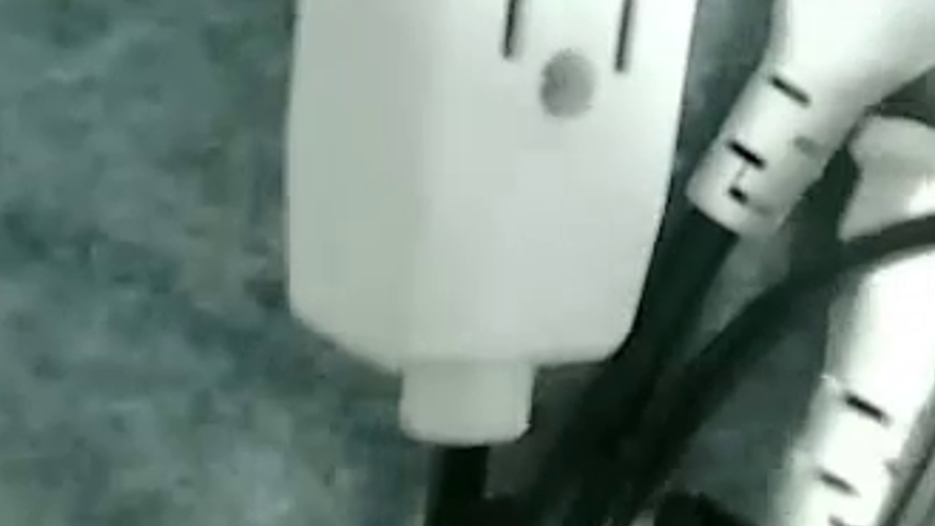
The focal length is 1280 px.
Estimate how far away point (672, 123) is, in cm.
11.3
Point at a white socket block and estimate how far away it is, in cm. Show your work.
Pixel: (507, 63)
Edge pixels: (295, 64), (678, 118)
Size in pixels = √((678 − 295)² + (118 − 64)²) = 387 px
True size ≈ 3.3 cm
Depth = focal length × true size ÷ size in pixels = 1280 × 3.3 ÷ 387 = 10.9 cm
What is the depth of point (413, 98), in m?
0.100
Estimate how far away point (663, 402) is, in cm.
12.6
